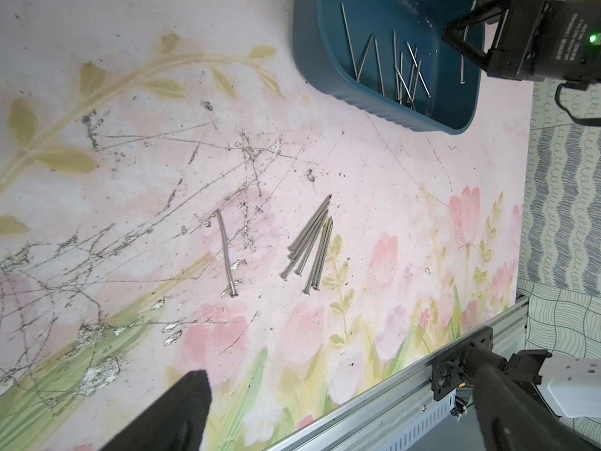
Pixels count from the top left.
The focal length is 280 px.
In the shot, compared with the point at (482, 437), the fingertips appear higher.
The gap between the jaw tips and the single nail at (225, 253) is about 187mm.
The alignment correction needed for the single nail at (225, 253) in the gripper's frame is 102mm left and 44mm down.
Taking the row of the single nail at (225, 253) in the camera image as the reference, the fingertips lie below it.
